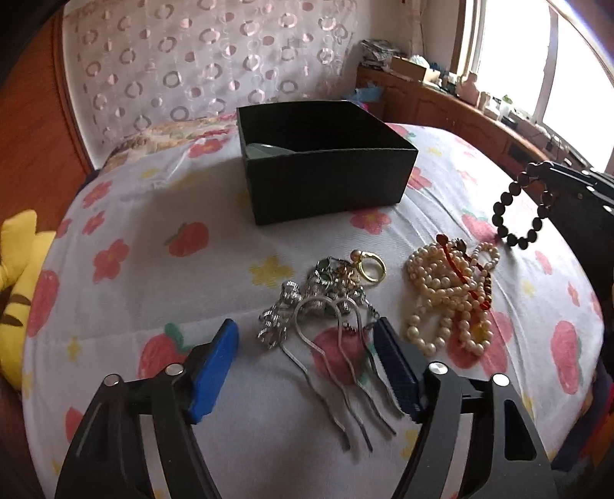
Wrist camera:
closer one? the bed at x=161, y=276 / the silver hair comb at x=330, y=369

The silver hair comb.

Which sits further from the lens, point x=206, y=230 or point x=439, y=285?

Point x=206, y=230.

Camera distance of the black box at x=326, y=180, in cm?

About 15.4 cm.

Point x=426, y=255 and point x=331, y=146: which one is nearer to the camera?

Point x=426, y=255.

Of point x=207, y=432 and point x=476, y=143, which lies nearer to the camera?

Point x=207, y=432.

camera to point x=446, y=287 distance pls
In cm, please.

About 13.4 cm.

